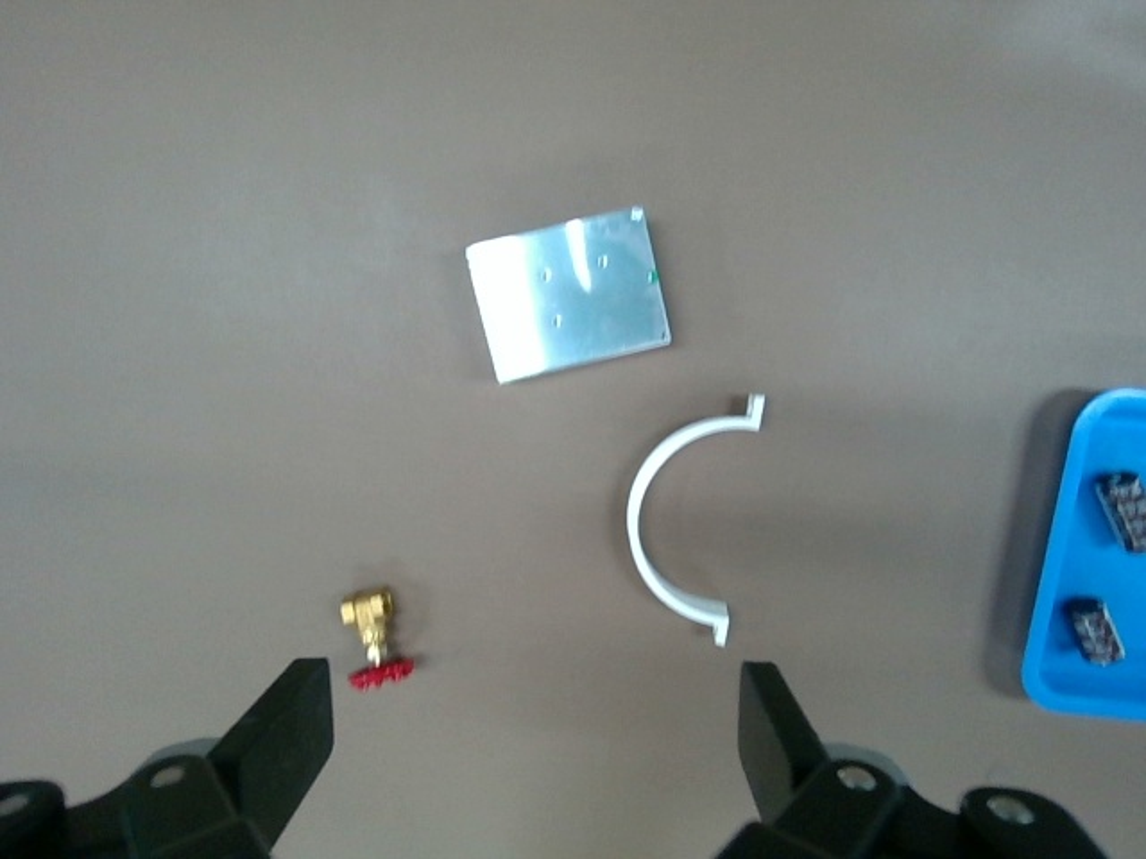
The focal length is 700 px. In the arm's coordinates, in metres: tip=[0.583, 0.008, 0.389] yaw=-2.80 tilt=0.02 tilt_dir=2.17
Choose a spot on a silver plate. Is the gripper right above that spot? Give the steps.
Silver plate: at (570, 296)
Spot straight below the gripper: (563, 460)
Gap right in the picture ≈ 0.008 m
Gap up in the picture ≈ 0.125 m
Picture right, in the arm's axes = (cos(yaw), sin(yaw)) = (cos(-2.80), sin(-2.80)) = (-0.942, -0.335)
Picture up, in the arm's axes = (-sin(yaw), cos(yaw)) = (0.335, -0.942)
Move = gap right × picture right + gap up × picture up = 0.008 × (-0.942, -0.335) + 0.125 × (0.335, -0.942) = (0.034, -0.120) m
Target = tip + move = (0.583, 0.008) + (0.034, -0.120) = (0.617, -0.112) m
Length of the move = √(0.034² + (-0.120)²) = 0.125 m
Lined up (within 0.02 m)? 0.125 ≥ 0.02, so no
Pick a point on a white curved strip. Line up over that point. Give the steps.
White curved strip: at (702, 609)
Spot straight below the gripper: (563, 460)
Gap right in the picture ≈ 0.109 m
Gap up in the picture ≈ -0.120 m
Picture right, in the arm's axes = (cos(yaw), sin(yaw)) = (cos(-2.80), sin(-2.80)) = (-0.942, -0.335)
Picture up, in the arm's axes = (-sin(yaw), cos(yaw)) = (0.335, -0.942)
Move = gap right × picture right + gap up × picture up = 0.109 × (-0.942, -0.335) + (-0.120) × (0.335, -0.942) = (-0.143, 0.077) m
Target = tip + move = (0.583, 0.008) + (-0.143, 0.077) = (0.440, 0.085) m
Length of the move = √((-0.143)² + 0.077²) = 0.162 m
Lined up already (within 0.02 m)? 0.162 ≥ 0.02, so no
